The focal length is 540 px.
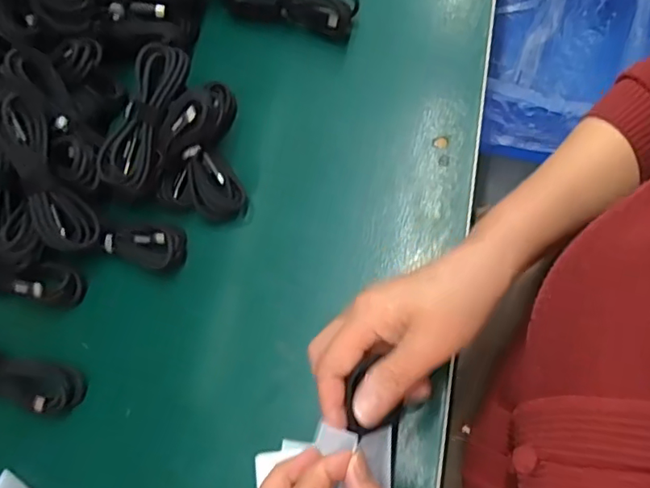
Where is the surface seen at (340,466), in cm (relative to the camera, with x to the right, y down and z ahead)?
(0.9, 11.9, 28.7)

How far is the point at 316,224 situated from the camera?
427mm

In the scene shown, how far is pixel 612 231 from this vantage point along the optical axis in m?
0.241

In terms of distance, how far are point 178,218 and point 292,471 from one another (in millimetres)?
222

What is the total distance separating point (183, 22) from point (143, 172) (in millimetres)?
156

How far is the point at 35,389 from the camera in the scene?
39.1 centimetres

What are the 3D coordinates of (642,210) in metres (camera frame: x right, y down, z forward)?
(0.141, -0.015, 0.230)

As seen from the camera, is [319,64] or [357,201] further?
[319,64]

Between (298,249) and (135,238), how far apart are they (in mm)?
121

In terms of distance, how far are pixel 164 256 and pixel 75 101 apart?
143 millimetres

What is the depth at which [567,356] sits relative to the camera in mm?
234

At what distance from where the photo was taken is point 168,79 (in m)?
0.412

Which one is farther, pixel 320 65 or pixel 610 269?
pixel 320 65

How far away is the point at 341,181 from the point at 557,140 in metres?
0.772

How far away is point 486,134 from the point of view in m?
1.098

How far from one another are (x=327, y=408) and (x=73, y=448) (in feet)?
0.657

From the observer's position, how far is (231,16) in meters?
0.491

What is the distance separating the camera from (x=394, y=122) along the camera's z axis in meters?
0.441

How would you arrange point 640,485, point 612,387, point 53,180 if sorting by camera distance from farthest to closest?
point 53,180 → point 612,387 → point 640,485

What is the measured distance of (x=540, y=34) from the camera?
1.281 meters

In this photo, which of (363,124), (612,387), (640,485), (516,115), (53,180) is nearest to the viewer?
(640,485)

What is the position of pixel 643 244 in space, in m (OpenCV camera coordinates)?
(0.135, 0.000, 0.220)

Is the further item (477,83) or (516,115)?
(516,115)
